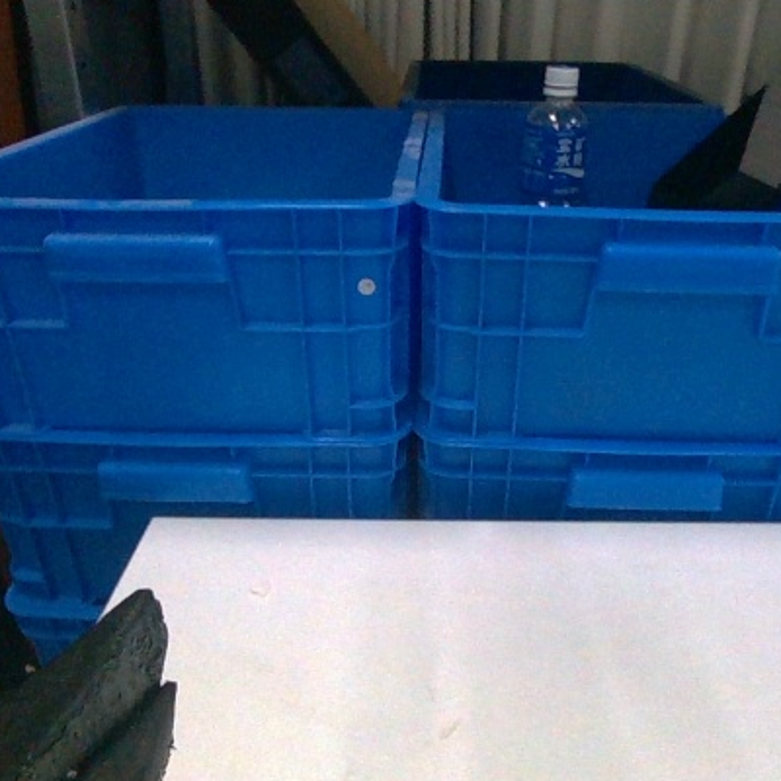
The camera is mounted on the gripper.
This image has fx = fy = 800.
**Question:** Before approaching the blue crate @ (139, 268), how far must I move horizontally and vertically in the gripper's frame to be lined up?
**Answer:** 17.3cm left, 7.6cm down

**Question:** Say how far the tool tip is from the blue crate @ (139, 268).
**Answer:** 41.2cm

